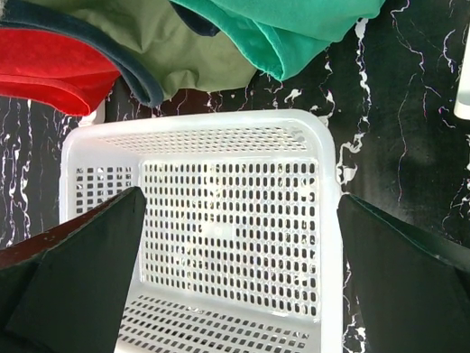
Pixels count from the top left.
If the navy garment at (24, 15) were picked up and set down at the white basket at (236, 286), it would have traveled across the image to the right.
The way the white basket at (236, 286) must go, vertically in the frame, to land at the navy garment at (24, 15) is up.
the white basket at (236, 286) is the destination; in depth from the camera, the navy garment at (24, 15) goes farther
